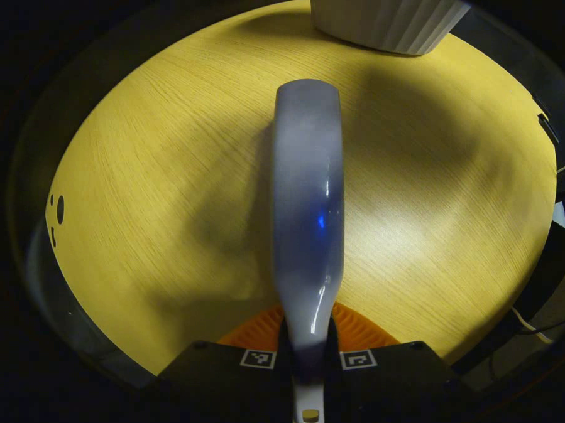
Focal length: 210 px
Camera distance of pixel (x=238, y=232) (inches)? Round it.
around 6 inches
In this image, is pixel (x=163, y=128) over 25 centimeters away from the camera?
nope
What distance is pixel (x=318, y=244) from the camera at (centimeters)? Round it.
around 9 centimeters
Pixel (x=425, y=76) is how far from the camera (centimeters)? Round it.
around 13 centimeters
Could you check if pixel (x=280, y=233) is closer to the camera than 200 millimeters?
yep
